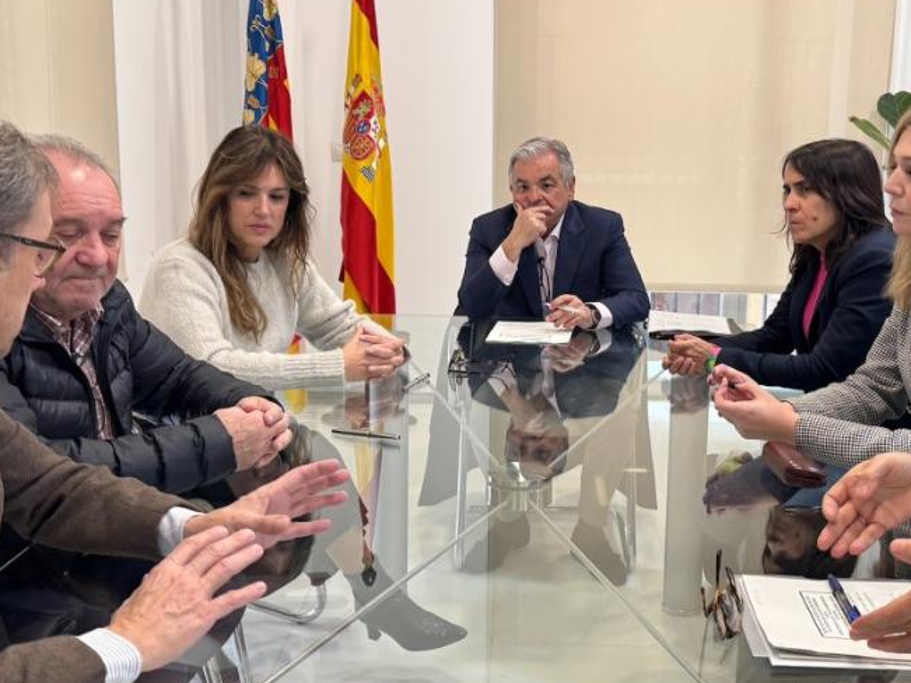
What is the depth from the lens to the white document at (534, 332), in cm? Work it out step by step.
Edges: (487, 334), (573, 335)
Actual size across the view ≈ 26.4 cm
Size in pixels = sqrt((573 - 487)^2 + (335 - 334)^2) = 86 px
Focal length ≈ 1130 px
Depth = focal length * actual size / size in pixels = 1130 * 26.4 / 86 = 346.9 cm
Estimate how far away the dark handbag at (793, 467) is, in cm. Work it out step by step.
Edges: (763, 444), (818, 485)
Actual size across the view ≈ 13.1 cm
Size in pixels = sqrt((818 - 763)^2 + (485 - 444)^2) = 69 px
Depth = focal length * actual size / size in pixels = 1130 * 13.1 / 69 = 214.5 cm
